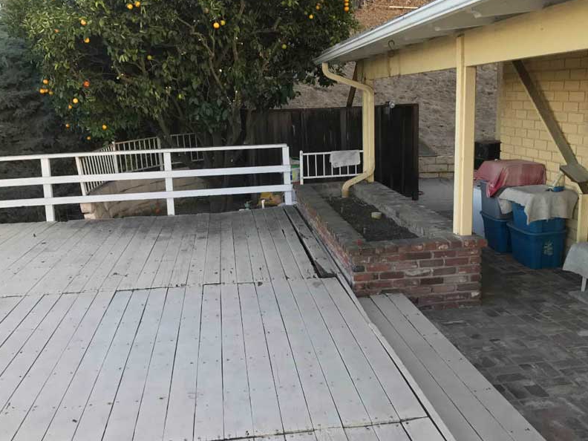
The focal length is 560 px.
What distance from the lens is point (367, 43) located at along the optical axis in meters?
5.61

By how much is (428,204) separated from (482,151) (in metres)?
2.37

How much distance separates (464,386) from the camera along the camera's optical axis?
3414mm

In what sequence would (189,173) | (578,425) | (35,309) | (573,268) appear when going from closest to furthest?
(578,425) < (35,309) < (573,268) < (189,173)

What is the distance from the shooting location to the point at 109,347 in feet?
12.6

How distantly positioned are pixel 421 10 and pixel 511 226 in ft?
10.9

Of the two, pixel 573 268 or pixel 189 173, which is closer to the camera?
pixel 573 268

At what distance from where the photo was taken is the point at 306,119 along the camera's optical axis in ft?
35.2

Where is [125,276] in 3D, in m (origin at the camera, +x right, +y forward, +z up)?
(-1.59, 5.36, -0.53)

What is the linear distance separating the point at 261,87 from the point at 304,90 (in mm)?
9943

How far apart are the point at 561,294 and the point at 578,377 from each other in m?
1.76

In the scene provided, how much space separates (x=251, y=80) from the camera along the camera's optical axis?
8849mm

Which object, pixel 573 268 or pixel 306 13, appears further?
pixel 306 13

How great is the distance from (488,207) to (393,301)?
2.74 metres

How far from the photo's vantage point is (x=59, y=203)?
25.5ft

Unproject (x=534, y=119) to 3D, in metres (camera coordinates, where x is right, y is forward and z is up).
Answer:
(3.02, 6.97, 1.26)

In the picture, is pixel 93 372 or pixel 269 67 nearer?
pixel 93 372

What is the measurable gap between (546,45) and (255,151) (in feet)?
25.6

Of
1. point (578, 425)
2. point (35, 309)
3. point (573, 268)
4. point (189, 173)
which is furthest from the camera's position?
point (189, 173)

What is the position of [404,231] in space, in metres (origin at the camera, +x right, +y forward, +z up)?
(1.18, 5.96, -0.11)

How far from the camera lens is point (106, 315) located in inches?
174

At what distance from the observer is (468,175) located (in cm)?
517

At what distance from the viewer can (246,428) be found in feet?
9.30
